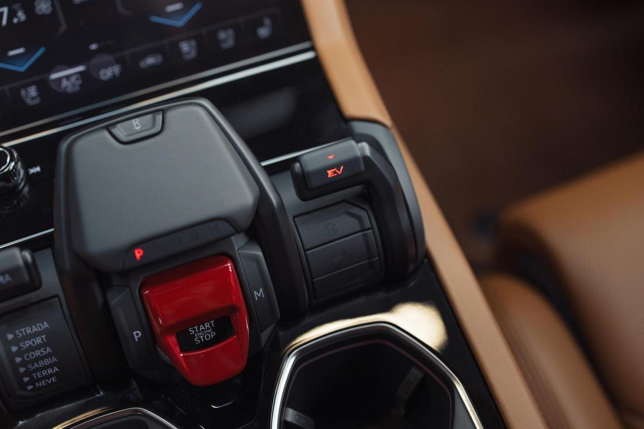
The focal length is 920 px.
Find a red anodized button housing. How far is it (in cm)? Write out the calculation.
Pixel: (196, 310)
Edges: (182, 266), (220, 381)
Span in the image = sqrt((220 - 182)^2 + (381 - 266)^2) = 121 px
Real span ≈ 5.8 cm
Distance from the camera = focal length * real span / span in the image = 920 * 5.8 / 121 = 44.1 cm
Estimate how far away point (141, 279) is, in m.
0.437
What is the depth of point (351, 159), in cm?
47.1
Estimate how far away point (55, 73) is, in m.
0.505
